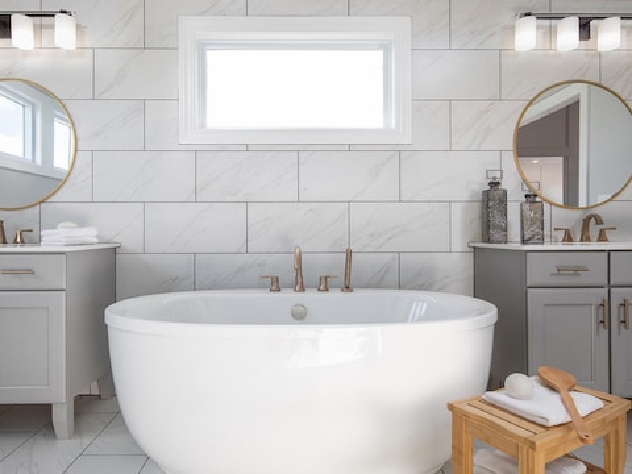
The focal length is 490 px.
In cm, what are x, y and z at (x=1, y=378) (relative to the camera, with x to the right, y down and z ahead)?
(-136, 61, 207)

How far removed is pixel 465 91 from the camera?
2.74 meters

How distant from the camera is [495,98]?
2750 millimetres

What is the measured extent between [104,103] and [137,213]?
2.06ft

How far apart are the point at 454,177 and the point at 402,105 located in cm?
49

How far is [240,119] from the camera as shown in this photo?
2.77 m

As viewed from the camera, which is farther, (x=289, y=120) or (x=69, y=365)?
(x=289, y=120)

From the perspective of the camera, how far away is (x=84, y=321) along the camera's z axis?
7.41 ft

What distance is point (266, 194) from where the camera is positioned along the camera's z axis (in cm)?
267

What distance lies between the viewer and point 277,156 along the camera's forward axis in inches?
105

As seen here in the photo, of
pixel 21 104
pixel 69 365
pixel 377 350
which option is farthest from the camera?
pixel 21 104

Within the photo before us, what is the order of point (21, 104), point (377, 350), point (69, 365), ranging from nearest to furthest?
point (377, 350) < point (69, 365) < point (21, 104)

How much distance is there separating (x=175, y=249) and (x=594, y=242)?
2.22 metres

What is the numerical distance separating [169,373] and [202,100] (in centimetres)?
166

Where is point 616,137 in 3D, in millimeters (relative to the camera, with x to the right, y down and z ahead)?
(1677, -555, 2792)

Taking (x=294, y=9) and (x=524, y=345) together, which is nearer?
(x=524, y=345)

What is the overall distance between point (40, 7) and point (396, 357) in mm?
2618

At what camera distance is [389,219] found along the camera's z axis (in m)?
2.71

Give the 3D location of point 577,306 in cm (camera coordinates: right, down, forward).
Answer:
(118, 31, 225)

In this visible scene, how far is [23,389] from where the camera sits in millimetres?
2070

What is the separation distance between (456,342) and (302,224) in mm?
1235

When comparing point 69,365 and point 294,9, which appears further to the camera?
point 294,9

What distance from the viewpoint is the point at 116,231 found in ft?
8.64
